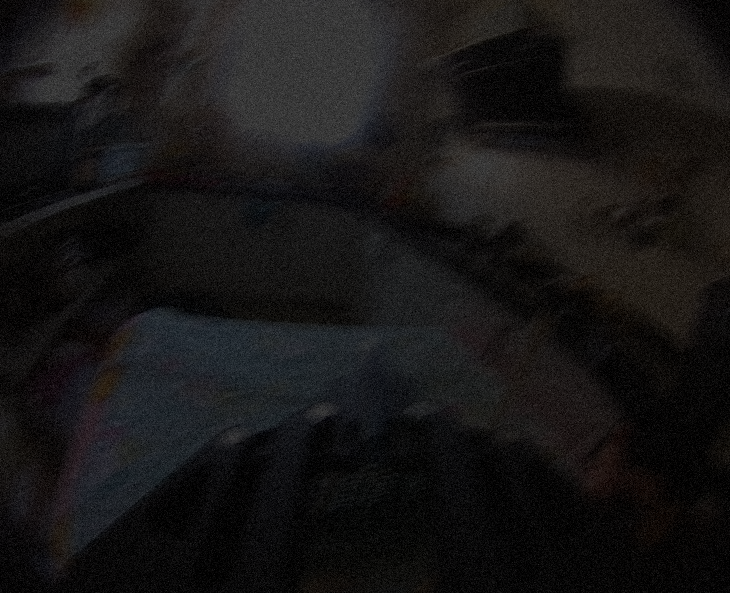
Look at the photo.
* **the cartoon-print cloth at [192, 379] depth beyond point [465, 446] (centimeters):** 30.5
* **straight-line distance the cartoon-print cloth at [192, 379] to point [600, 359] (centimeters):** 48.5
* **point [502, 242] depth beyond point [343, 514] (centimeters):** 89.2
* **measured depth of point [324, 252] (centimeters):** 165.9
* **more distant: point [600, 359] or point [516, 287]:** point [516, 287]
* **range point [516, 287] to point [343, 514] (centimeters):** 65.6
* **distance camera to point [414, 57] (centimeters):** 172.8
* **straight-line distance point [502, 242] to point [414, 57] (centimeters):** 185.9
